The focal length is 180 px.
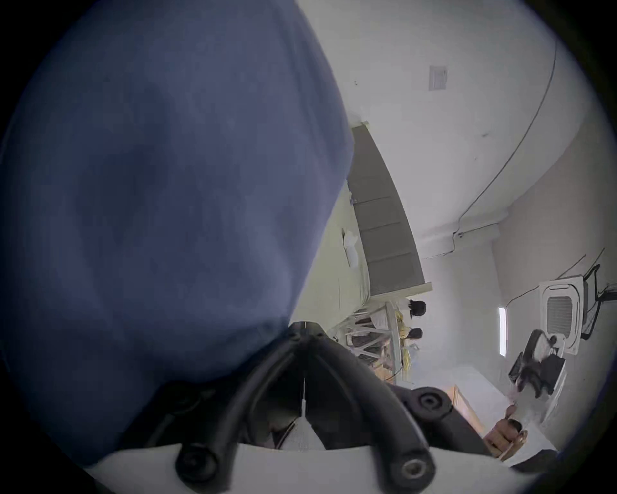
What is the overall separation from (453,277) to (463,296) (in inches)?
26.02

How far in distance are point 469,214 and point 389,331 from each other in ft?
15.730

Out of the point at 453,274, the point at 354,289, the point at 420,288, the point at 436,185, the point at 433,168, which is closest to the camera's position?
the point at 354,289

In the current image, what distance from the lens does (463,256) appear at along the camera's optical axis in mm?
4214

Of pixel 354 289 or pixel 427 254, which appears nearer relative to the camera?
pixel 354 289

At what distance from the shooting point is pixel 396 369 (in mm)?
622

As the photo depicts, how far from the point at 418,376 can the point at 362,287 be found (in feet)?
17.596

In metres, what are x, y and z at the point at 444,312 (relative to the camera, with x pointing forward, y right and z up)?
(4.045, 3.841, -1.828)

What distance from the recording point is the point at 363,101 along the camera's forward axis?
0.959 meters

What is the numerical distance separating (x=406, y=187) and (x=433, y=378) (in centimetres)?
506.7

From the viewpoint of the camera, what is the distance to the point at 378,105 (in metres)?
0.989

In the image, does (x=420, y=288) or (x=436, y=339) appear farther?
(x=436, y=339)

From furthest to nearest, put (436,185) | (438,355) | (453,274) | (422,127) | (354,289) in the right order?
(453,274)
(438,355)
(436,185)
(422,127)
(354,289)

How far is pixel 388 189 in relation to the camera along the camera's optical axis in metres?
0.914

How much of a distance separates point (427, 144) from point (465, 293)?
15.471 ft

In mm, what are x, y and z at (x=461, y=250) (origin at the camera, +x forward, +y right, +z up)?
(4309, 4654, -90)

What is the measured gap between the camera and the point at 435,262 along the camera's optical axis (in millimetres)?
4747

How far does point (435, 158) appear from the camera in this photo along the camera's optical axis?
155.3 cm

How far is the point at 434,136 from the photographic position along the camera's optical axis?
4.087 feet

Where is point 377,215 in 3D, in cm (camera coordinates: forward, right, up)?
(89.4, 35.3, 16.8)

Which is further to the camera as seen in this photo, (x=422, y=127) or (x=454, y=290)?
(x=454, y=290)

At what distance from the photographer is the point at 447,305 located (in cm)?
407.4

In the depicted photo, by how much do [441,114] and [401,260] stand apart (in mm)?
1374
